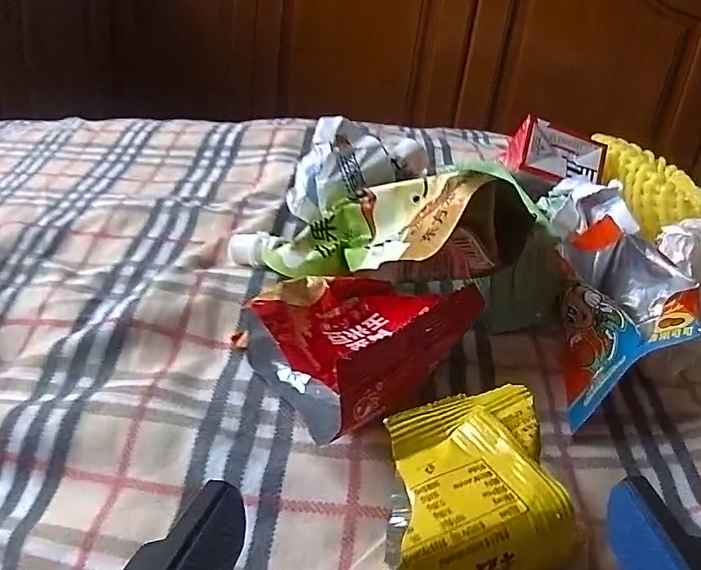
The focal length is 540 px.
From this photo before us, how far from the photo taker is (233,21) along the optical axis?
3.497 feet

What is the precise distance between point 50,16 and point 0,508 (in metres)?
1.255

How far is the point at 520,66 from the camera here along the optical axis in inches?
34.76

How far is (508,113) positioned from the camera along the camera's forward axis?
3.082 ft

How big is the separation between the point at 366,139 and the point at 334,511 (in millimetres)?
200

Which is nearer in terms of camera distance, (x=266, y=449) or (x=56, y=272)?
(x=266, y=449)

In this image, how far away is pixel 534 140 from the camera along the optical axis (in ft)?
0.870

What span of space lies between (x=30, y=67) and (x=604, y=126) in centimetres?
123.0

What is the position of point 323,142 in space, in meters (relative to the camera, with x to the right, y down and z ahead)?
(-0.016, -0.079, 0.291)

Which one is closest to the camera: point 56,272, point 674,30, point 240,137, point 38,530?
point 38,530

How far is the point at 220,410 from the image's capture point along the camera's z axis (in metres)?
0.198

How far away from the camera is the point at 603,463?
0.182 m

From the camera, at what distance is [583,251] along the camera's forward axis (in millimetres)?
199

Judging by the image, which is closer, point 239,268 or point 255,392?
point 255,392

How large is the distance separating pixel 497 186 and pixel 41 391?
204 millimetres

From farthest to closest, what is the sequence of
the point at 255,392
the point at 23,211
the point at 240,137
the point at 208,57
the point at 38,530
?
the point at 208,57
the point at 240,137
the point at 23,211
the point at 255,392
the point at 38,530

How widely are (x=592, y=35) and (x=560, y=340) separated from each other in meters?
0.786

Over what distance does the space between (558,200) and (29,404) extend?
257 millimetres

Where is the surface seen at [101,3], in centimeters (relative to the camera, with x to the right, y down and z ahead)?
(-64.4, -71.1, 111.7)

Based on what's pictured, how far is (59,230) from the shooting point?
0.301 meters

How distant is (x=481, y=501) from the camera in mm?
119

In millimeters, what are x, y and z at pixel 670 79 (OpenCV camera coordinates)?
(535, -374, 768)
